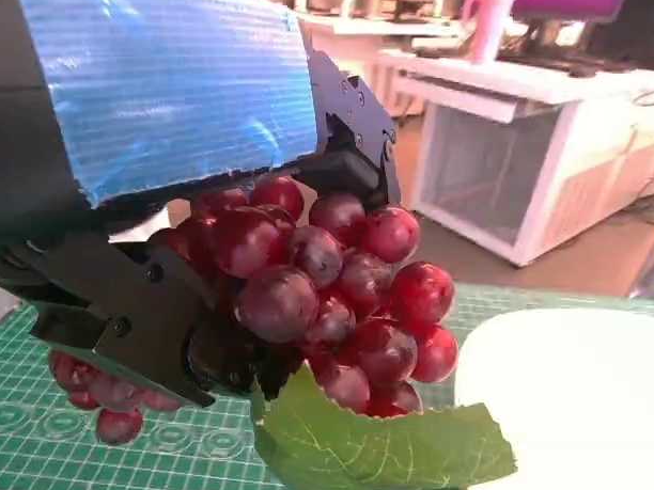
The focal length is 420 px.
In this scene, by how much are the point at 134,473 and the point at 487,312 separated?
0.949 feet

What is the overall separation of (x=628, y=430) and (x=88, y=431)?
1.083 feet

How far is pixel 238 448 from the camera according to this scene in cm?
23.5

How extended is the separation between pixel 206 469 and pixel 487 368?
16.9cm

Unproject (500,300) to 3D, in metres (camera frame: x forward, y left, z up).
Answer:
(0.380, -0.157, -0.050)

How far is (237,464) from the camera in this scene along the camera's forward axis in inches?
8.95

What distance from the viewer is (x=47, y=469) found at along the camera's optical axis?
0.218 m

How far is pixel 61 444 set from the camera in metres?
0.230

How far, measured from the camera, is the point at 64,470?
21.8cm

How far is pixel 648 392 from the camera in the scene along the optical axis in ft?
0.909

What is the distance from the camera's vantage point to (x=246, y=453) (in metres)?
0.234

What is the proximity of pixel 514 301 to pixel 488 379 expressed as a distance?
0.499 ft

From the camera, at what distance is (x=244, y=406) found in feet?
0.854

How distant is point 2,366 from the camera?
10.79 inches

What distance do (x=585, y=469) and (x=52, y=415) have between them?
1.029ft

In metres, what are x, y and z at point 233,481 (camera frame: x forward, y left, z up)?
(0.219, 0.050, -0.126)

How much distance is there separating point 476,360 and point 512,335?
4.0 centimetres

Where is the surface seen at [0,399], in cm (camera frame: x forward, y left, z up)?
(25.3, 20.2, -9.6)
